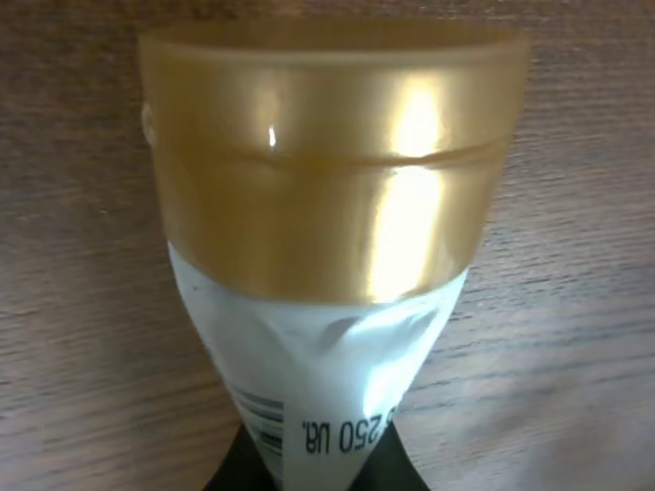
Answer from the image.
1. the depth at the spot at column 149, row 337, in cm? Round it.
about 12 centimetres
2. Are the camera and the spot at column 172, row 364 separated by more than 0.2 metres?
no
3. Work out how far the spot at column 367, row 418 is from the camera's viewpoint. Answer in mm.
about 73 millimetres
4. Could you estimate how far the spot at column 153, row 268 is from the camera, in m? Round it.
about 0.11 metres
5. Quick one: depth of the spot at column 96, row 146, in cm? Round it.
about 10 centimetres
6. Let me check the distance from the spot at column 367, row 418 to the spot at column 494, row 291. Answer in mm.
about 85 millimetres
